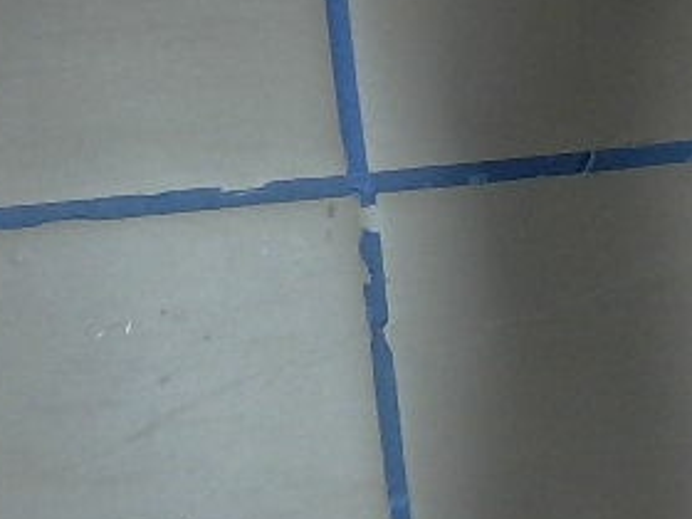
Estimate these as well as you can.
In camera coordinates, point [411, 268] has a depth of 54.2 centimetres.
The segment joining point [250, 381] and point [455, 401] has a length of 9.8 centimetres.
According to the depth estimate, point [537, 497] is 56.9 centimetres from the camera.
